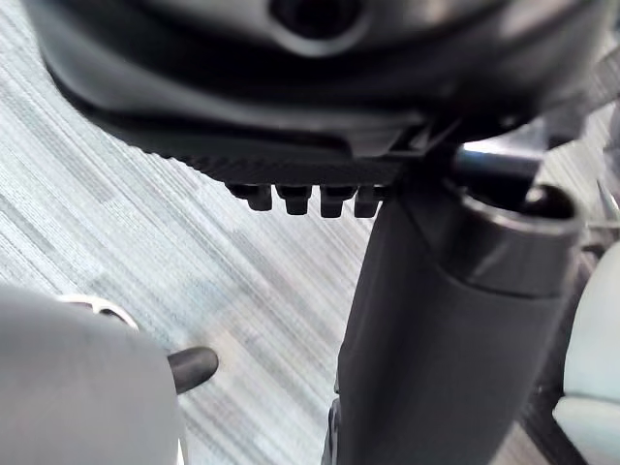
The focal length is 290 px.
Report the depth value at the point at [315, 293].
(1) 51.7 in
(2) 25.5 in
(2) 25.5 in
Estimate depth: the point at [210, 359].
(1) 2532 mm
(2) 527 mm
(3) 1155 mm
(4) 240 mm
(2) 527 mm
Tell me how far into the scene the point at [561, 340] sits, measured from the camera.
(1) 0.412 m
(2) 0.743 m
(2) 0.743 m
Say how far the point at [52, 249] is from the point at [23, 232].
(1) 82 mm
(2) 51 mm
(2) 51 mm
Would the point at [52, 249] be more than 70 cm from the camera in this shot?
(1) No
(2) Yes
(1) No
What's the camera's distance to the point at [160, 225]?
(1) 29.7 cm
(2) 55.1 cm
(2) 55.1 cm
